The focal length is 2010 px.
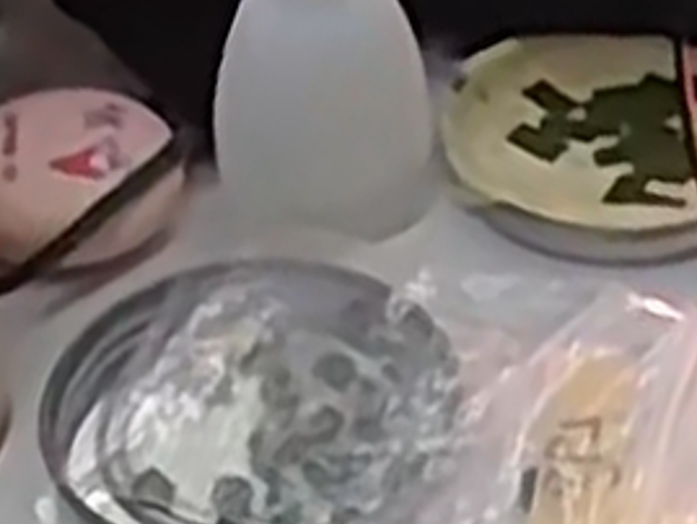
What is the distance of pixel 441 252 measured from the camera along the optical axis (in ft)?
1.39

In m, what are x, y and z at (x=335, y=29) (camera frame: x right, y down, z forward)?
(-0.003, -0.047, 0.412)

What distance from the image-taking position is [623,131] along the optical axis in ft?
1.52

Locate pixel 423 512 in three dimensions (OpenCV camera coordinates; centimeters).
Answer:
(1.4, 4.6, 36.7)

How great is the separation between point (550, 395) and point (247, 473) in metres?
0.06

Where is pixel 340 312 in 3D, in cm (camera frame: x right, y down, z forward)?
(-0.1, 1.0, 41.7)

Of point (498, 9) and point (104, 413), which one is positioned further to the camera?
point (498, 9)

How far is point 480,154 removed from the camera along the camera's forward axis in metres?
0.46

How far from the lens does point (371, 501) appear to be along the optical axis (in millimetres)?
374

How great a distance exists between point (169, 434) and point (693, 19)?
0.555 ft

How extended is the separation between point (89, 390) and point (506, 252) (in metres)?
0.09

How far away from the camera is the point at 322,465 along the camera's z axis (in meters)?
0.38

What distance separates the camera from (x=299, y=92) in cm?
42.1

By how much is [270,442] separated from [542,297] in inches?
2.46

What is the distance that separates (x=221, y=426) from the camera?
0.40 metres

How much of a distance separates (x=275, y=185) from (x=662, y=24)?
109mm

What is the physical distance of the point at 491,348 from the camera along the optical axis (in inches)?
15.64

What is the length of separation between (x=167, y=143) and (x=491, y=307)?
8.5 centimetres

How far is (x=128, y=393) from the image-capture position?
1.333ft

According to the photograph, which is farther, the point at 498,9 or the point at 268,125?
the point at 498,9
